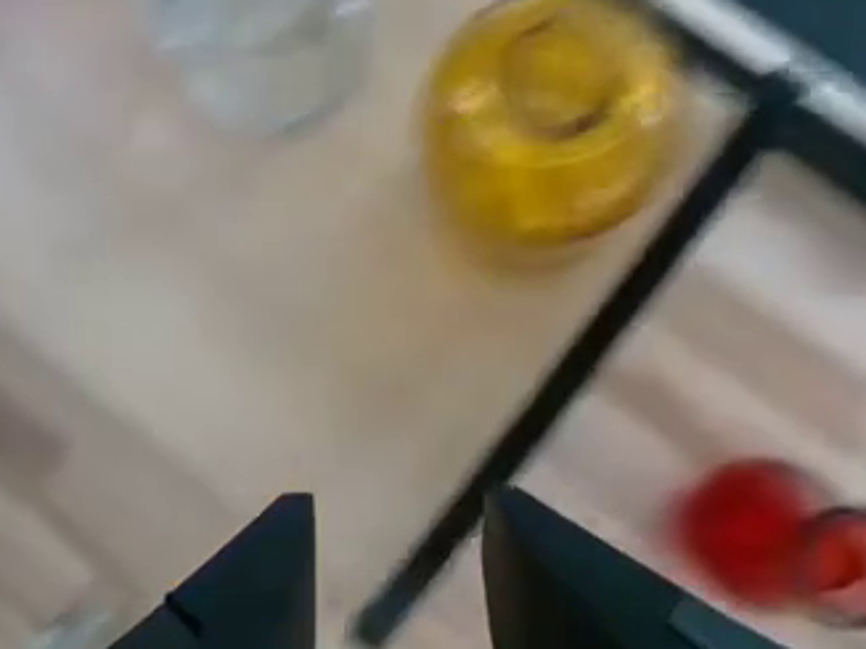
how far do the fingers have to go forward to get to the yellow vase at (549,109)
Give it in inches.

4.5

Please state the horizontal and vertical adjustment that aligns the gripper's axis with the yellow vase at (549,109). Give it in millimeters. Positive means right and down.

+43, -44

